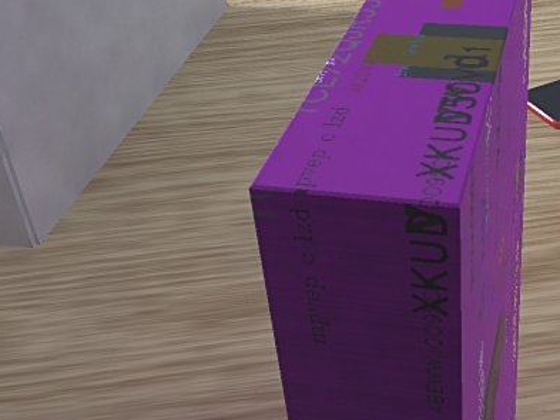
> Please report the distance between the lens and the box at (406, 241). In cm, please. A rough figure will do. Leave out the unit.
22
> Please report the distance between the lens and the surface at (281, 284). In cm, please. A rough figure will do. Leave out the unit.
24
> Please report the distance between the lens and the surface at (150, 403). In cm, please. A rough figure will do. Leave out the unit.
57
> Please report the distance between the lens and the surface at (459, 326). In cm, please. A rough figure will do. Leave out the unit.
23
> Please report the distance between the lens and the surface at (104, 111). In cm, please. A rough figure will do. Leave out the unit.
80
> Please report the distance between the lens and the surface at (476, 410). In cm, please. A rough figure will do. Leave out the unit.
29
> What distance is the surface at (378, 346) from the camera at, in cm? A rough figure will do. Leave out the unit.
24
